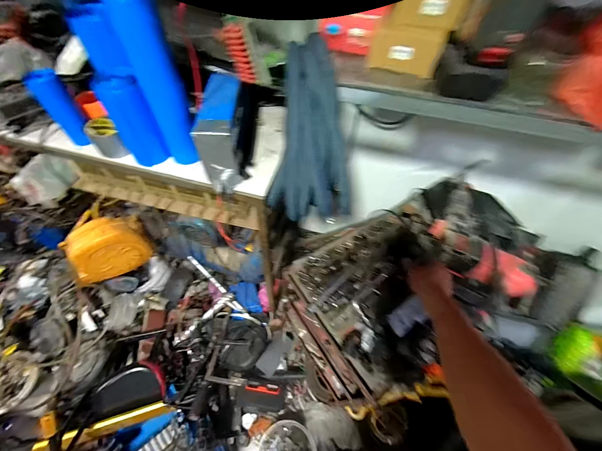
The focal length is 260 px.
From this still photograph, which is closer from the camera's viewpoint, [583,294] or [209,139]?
[209,139]

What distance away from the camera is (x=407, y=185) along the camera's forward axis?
1.07 metres

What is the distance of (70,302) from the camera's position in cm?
118.9

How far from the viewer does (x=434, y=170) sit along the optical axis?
3.251ft

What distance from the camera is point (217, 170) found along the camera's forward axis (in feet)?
1.81

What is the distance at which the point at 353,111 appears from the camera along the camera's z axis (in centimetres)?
88.4

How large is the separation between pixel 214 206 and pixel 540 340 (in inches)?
52.67

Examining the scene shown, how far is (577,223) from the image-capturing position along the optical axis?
123.8 cm

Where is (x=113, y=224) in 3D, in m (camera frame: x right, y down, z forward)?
(-0.635, -0.002, 0.885)

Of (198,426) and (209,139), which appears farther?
(198,426)

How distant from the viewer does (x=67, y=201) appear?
1.16 meters

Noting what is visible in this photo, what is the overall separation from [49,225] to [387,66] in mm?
1503

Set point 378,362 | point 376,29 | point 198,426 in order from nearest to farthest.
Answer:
point 376,29
point 378,362
point 198,426

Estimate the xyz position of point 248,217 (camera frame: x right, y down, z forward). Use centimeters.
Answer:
(-14.9, -2.3, 73.6)

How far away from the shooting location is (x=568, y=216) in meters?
1.24

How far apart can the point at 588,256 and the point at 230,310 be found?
4.838ft

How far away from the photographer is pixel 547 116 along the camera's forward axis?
441mm

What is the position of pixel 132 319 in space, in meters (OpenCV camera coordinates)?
(-0.799, 0.448, 1.242)

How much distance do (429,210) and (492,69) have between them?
523 mm

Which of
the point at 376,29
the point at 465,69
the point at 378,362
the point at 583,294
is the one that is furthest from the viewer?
the point at 583,294

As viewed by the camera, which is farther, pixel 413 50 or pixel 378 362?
pixel 378 362

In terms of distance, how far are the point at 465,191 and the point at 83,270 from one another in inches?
52.08

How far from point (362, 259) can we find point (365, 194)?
1.510 feet
